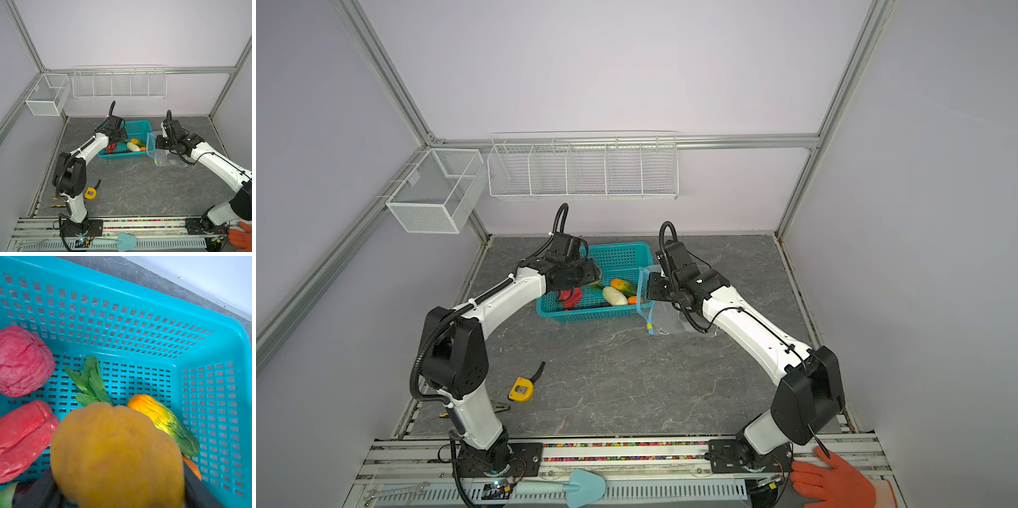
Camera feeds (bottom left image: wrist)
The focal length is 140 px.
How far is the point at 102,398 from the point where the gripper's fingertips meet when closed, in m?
0.11

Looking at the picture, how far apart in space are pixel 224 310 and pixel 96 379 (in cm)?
37.1

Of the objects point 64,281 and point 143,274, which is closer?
point 64,281

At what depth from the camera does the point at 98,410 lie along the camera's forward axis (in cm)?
7.7

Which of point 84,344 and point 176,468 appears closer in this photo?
point 176,468

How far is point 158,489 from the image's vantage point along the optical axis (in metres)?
0.06

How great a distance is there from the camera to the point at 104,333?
0.19m

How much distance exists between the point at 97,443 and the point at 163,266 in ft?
1.23

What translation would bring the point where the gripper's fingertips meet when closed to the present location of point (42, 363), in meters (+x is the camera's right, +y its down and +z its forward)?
(-0.080, -0.068, 0.048)

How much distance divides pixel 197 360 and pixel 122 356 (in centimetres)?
12.7

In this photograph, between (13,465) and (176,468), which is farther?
(13,465)

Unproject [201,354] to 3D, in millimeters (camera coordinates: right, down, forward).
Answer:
(121, -43, 241)

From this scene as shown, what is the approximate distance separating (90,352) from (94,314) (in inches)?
2.74

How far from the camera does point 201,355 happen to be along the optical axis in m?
0.24

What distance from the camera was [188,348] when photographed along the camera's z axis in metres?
0.24

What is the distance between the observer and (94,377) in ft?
0.68

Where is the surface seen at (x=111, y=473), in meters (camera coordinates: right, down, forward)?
(-0.006, 0.037, 0.060)

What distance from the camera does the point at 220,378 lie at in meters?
0.22

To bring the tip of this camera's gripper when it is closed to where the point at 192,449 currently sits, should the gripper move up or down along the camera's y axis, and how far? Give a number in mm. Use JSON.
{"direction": "down", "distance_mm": 43}

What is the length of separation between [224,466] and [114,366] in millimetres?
206

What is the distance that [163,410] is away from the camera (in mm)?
208

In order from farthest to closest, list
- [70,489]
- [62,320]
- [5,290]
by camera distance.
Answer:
[62,320] → [5,290] → [70,489]

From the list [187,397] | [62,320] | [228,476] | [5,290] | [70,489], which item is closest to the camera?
[70,489]

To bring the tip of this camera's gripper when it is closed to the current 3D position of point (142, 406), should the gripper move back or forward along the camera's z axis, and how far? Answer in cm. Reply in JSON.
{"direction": "forward", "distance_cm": 10.8}

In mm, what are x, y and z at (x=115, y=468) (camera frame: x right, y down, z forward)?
(-5, 35, 62)

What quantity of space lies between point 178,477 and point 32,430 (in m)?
0.14

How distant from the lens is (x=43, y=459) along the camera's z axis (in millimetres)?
178
